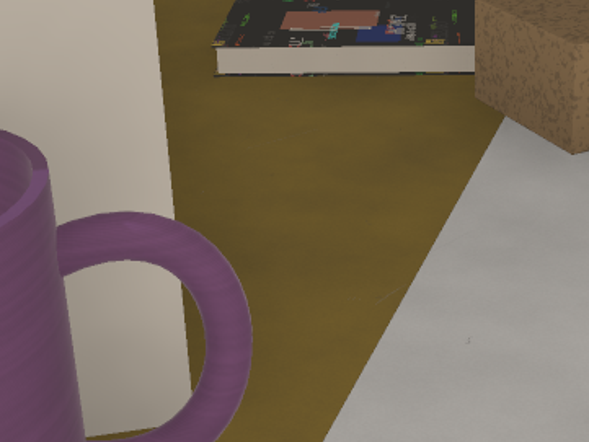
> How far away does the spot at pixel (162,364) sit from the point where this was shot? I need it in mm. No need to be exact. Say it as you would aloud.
Three hundred thirty-four millimetres
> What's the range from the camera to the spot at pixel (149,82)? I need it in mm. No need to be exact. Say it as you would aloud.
Three hundred four millimetres
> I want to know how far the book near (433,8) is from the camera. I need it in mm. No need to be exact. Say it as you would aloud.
Six hundred eight millimetres
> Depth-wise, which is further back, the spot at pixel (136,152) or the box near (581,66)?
The box near (581,66)
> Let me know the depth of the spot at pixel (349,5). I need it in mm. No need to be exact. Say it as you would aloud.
Six hundred nineteen millimetres
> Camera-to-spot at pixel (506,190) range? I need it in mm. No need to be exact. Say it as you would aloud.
Four hundred sixty millimetres
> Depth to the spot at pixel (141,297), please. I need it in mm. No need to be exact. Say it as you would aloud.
Three hundred twenty-six millimetres
